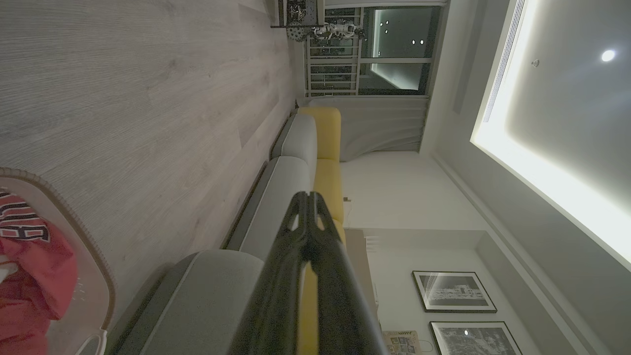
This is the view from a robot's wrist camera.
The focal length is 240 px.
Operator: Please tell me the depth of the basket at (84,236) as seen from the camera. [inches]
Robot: About 13.4 in from the camera.
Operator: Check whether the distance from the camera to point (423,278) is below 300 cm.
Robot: Yep.
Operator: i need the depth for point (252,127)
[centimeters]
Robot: Maybe 164.0 cm.
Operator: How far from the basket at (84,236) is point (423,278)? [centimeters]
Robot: It comes to 263.6 cm.
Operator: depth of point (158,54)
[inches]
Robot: Its depth is about 27.9 in.
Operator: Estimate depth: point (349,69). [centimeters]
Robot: 393.9 cm or so.
